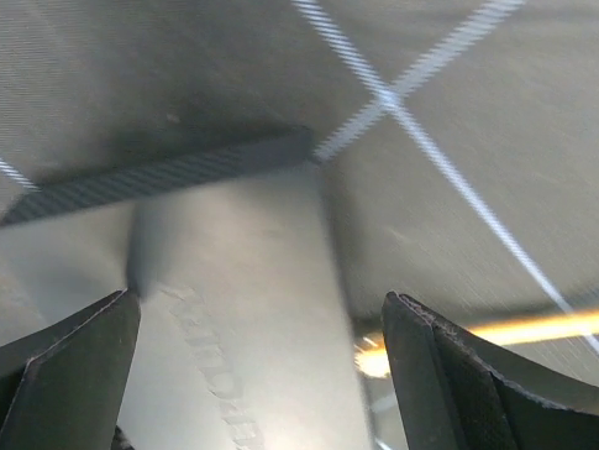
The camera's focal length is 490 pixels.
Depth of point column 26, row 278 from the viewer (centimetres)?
14.8
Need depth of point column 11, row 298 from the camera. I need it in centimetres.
18.6
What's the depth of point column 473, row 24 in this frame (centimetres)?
13.4
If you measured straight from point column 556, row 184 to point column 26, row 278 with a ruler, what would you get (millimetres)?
172
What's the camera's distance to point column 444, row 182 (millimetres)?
158
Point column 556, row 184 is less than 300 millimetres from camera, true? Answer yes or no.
Yes.
